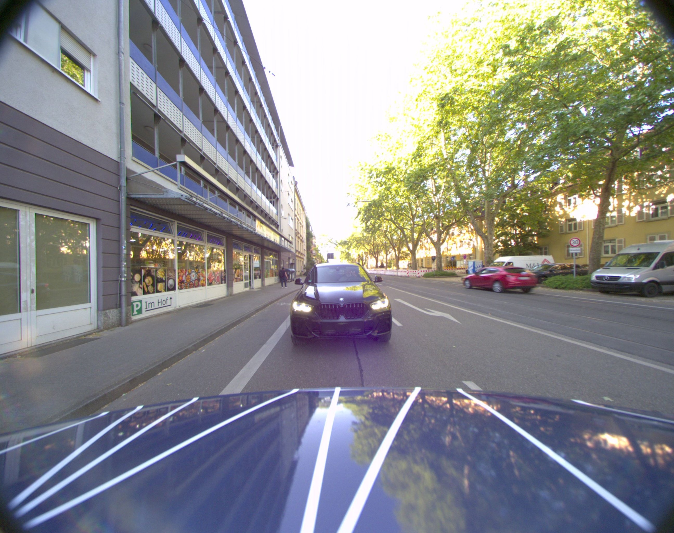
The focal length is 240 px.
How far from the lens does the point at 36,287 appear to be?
4.17 m

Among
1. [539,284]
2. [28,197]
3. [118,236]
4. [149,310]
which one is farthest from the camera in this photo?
[539,284]

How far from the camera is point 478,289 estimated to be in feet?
47.2

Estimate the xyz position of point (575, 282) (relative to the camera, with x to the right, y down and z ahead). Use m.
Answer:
(14.23, 0.81, 14.21)

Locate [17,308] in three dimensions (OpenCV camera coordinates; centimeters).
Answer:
(-526, 64, 388)

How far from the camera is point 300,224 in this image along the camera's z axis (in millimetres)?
44375

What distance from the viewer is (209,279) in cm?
1014

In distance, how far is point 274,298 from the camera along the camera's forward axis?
1275cm

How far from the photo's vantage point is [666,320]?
6.53 metres

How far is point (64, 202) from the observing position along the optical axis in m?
4.53

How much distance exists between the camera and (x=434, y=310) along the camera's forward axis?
8.73 meters

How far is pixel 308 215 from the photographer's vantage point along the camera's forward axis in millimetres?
57534

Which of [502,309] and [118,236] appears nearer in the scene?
[118,236]

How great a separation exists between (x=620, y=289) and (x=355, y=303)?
48.0ft

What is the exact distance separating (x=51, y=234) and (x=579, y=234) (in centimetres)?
3902

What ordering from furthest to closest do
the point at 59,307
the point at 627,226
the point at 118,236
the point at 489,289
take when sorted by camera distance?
the point at 627,226 → the point at 489,289 → the point at 118,236 → the point at 59,307

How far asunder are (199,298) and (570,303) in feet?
49.2

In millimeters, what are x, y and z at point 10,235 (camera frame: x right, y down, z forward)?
(-5294, -547, 3820)

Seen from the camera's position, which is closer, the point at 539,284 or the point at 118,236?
the point at 118,236

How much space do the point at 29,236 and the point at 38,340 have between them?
1.82 meters

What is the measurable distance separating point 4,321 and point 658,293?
69.5 feet

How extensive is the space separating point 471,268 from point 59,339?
32.9 meters

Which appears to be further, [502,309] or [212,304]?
[212,304]
